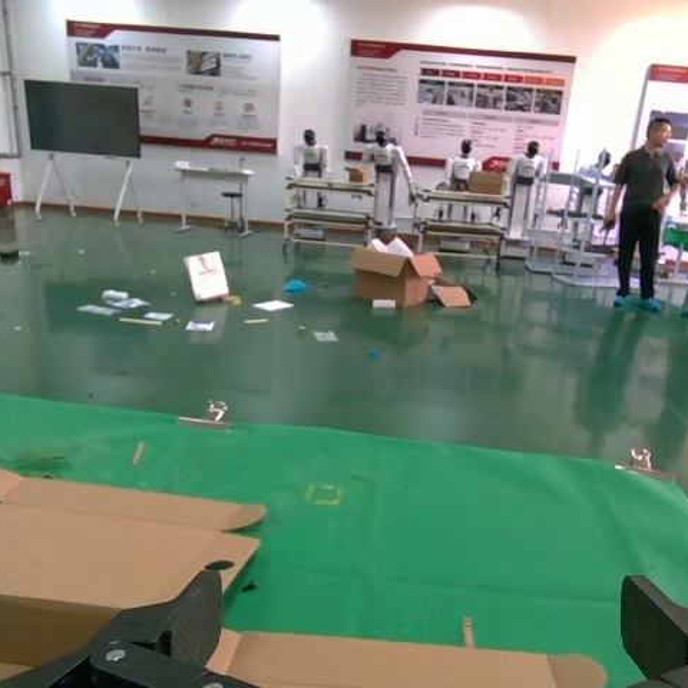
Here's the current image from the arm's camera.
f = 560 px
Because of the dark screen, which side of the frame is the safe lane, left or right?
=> Right.
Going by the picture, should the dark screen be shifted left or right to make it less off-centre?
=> Right.
